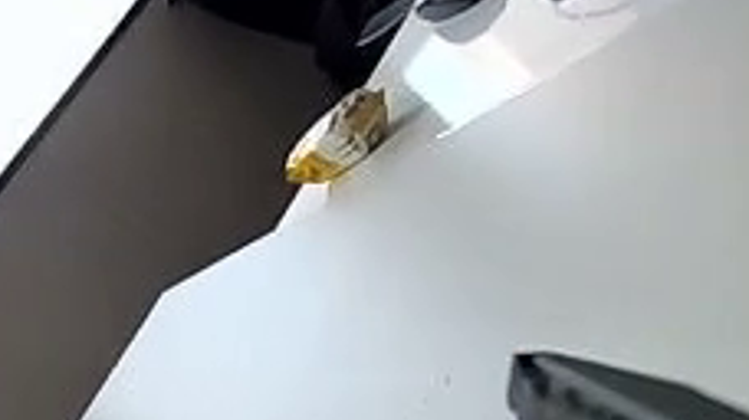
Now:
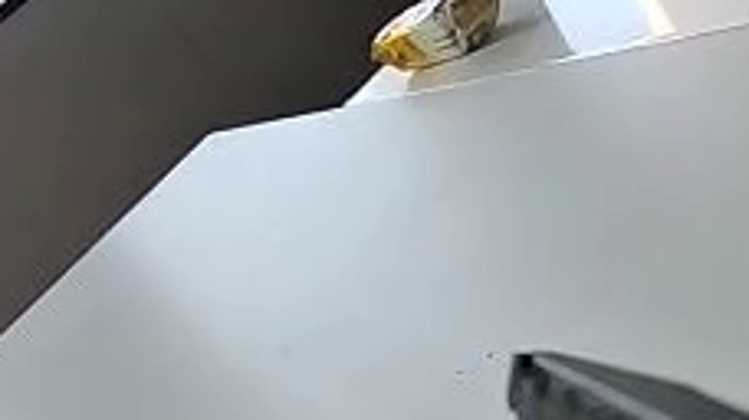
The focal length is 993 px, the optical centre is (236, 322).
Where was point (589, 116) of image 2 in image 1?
[485, 165]
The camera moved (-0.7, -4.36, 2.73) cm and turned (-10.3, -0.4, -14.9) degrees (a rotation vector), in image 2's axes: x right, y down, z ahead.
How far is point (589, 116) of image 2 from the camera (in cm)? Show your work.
Match in image 1: (485, 165)
Lens distortion: small
Corrected for the turn = (485, 165) rotated by (10.3, 0.4, 14.9) degrees = (559, 51)
Parallax in y = 51 - 116 = -65 px
Pixels from centre = 51 - 322 = -271 px
Depth = (focal length * move down - pixels from centre * move ahead) / parallax = (993 * (-4.36) - (-271) * 2.73) / (-65) = (-4329.48 - (-739.83)) / (-65) = -3589.65 / (-65) = 55.2 cm
